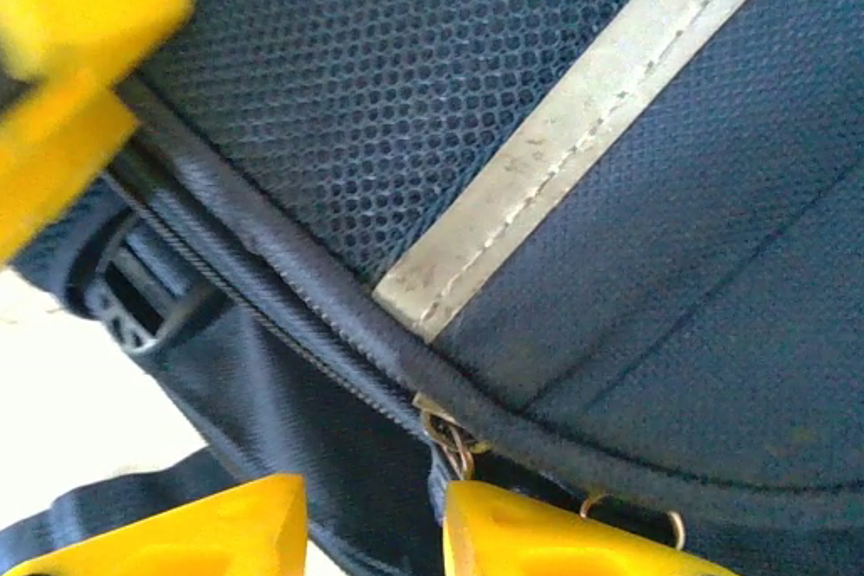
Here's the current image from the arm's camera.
Relative to the camera, the bag near <525, 141> sits at a depth of 83mm.
In the wrist camera view, aligning the jaws with the bag near <525, 141> takes a move of 18mm to the right and 50mm up.
